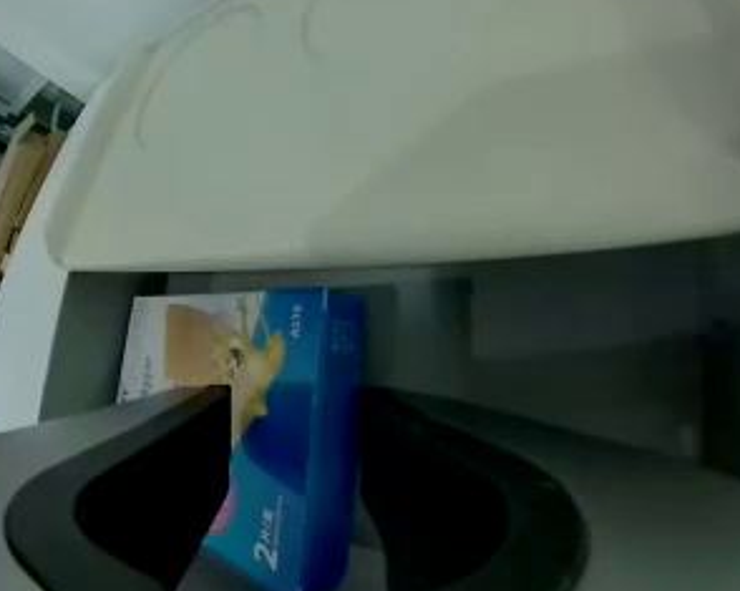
1. depth from camera for point <544, 81>
(A) 18.1 cm
(B) 11.1 cm
(C) 6.9 cm
(C)
2. depth from camera for point <174, 204>
(A) 11.4 cm
(B) 21.1 cm
(A)
3. depth from camera for point <169, 74>
(A) 7.7 cm
(B) 14.4 cm
(B)
